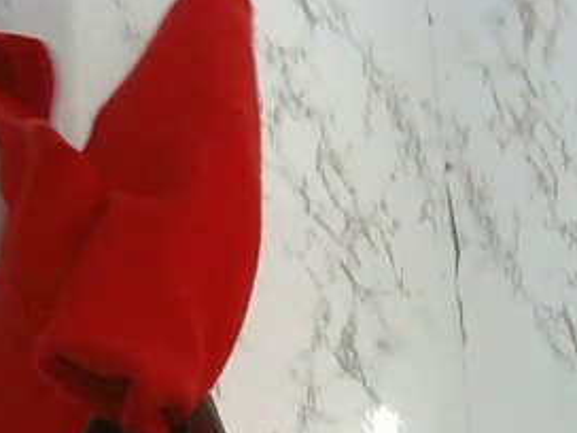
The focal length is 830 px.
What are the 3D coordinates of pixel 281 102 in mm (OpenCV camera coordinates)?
(-5, -57, 433)

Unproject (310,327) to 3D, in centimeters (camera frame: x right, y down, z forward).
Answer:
(1.0, 5.6, 41.7)

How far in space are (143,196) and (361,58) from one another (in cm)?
32.0

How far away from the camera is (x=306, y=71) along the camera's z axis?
1.455 ft

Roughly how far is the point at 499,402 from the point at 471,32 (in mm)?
208

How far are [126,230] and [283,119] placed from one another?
29.2 cm

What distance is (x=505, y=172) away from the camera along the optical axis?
49.4 centimetres

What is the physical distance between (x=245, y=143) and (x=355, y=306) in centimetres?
25.9

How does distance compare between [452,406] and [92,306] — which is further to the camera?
[452,406]

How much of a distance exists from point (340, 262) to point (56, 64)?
0.559 feet

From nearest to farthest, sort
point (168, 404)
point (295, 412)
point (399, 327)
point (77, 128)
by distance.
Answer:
point (168, 404) < point (77, 128) < point (295, 412) < point (399, 327)

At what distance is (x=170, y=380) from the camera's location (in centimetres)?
12.1

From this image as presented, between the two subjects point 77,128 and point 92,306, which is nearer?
point 92,306

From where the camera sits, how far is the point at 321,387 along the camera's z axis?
41.4 centimetres

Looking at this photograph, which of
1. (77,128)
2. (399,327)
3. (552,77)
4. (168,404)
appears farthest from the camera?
(552,77)

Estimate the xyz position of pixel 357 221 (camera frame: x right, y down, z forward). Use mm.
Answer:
(34, 4, 441)

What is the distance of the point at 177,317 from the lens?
5.21 inches

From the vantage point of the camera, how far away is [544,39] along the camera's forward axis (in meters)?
0.527

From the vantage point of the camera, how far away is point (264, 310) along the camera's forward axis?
1.335ft

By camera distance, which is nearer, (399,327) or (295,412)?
(295,412)

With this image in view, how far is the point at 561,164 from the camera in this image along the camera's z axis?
51.6 cm

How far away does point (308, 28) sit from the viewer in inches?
17.68
